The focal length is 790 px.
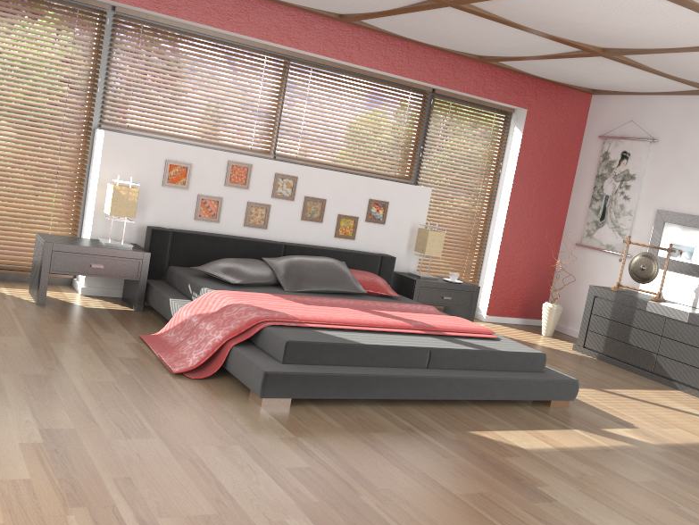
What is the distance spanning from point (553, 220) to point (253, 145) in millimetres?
3279

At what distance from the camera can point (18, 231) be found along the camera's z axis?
18.9 feet

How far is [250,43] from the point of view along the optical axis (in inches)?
249

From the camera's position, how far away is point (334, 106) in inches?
268

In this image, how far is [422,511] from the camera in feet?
9.82

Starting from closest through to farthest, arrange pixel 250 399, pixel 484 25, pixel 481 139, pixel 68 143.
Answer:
pixel 250 399, pixel 484 25, pixel 68 143, pixel 481 139

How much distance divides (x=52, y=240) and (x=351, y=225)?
8.21 ft

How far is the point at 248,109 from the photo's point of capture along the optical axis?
644cm

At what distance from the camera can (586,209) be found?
7.90 m

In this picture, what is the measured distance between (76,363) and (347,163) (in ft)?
11.4

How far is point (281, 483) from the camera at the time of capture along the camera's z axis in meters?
3.02

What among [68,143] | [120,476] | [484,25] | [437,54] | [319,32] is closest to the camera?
[120,476]

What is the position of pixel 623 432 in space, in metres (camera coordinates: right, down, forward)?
(1.61, 1.00, 4.62)

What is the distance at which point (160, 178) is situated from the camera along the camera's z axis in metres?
5.92

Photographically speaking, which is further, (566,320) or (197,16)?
(566,320)

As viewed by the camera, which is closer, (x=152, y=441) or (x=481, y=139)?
(x=152, y=441)

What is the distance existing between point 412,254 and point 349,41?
1.94 m

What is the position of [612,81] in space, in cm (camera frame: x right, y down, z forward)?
(217, -149, 655)

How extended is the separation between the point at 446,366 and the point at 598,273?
3.63 meters

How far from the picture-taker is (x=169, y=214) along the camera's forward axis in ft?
19.7

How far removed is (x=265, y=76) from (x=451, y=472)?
4032mm

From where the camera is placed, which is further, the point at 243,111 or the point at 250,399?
the point at 243,111

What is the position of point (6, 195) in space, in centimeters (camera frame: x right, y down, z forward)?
(-245, -47, 568)
